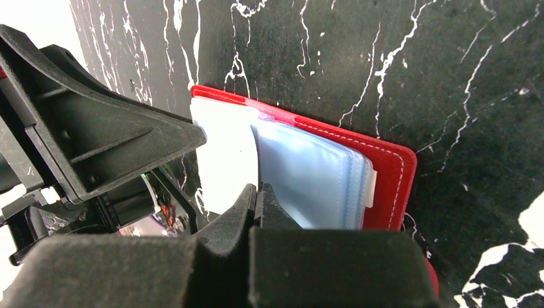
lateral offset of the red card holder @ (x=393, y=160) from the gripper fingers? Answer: I'd say 5.4 centimetres to the right.
